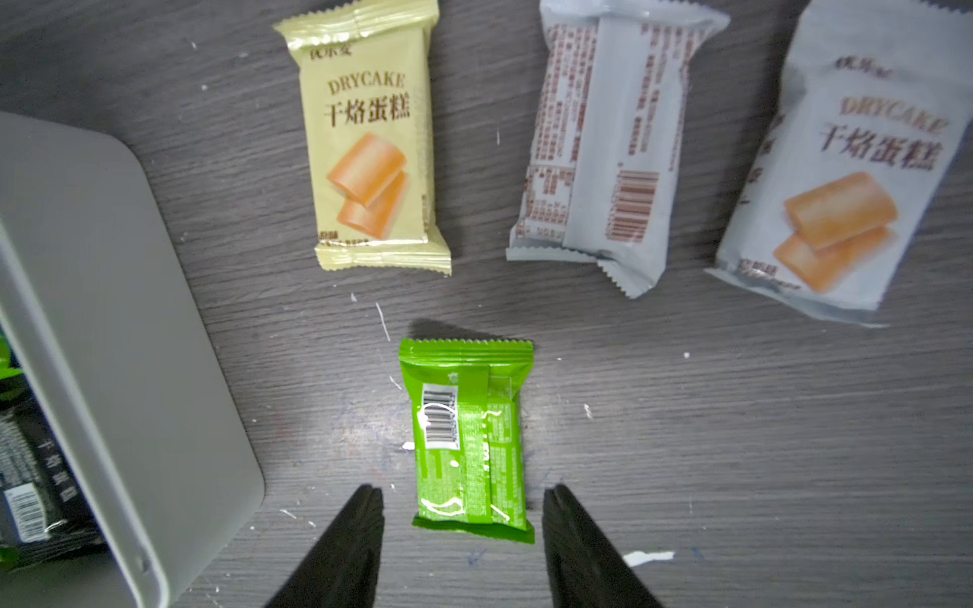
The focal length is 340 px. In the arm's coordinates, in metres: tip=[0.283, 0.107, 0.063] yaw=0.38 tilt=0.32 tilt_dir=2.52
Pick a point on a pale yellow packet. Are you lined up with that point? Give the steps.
Pale yellow packet: at (360, 47)
Spot straight below the gripper: (493, 423)
Offset right in the picture ~ -0.046 m
Offset up in the picture ~ 0.124 m
Picture right, in the arm's axes = (cos(yaw), sin(yaw)) = (cos(0.38), sin(0.38)) = (0.929, 0.371)
Picture up, in the arm's axes = (-sin(yaw), cos(yaw)) = (-0.371, 0.929)
Move = offset right * picture right + offset up * picture up = -0.046 * (0.929, 0.371) + 0.124 * (-0.371, 0.929) = (-0.089, 0.098) m
Goal = tip + move = (0.283, 0.107) + (-0.089, 0.098) = (0.194, 0.205) m
Length of the move = sqrt((-0.089)**2 + 0.098**2) = 0.132 m
Lined up (within 0.02 m)? 0.132 >= 0.02, so no
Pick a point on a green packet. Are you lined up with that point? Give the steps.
Green packet: at (464, 376)
Spot straight below the gripper: (493, 423)
Offset right in the picture ~ -0.012 m
Offset up in the picture ~ 0.015 m
Picture right, in the arm's axes = (cos(yaw), sin(yaw)) = (cos(0.38), sin(0.38)) = (0.929, 0.371)
Picture up, in the arm's axes = (-sin(yaw), cos(yaw)) = (-0.371, 0.929)
Move = offset right * picture right + offset up * picture up = -0.012 * (0.929, 0.371) + 0.015 * (-0.371, 0.929) = (-0.017, 0.009) m
Goal = tip + move = (0.283, 0.107) + (-0.017, 0.009) = (0.266, 0.116) m
Length of the move = sqrt((-0.017)**2 + 0.009**2) = 0.019 m
Lined up (within 0.02 m)? 0.019 < 0.02, so yes
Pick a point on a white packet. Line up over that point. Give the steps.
White packet: at (863, 140)
Spot straight below the gripper: (493, 423)
Offset right in the picture ~ 0.107 m
Offset up in the picture ~ 0.093 m
Picture right, in the arm's axes = (cos(yaw), sin(yaw)) = (cos(0.38), sin(0.38)) = (0.929, 0.371)
Picture up, in the arm's axes = (-sin(yaw), cos(yaw)) = (-0.371, 0.929)
Move = offset right * picture right + offset up * picture up = 0.107 * (0.929, 0.371) + 0.093 * (-0.371, 0.929) = (0.065, 0.126) m
Goal = tip + move = (0.283, 0.107) + (0.065, 0.126) = (0.348, 0.233) m
Length of the move = sqrt(0.065**2 + 0.126**2) = 0.142 m
Lined up already (within 0.02 m)? 0.142 >= 0.02, so no
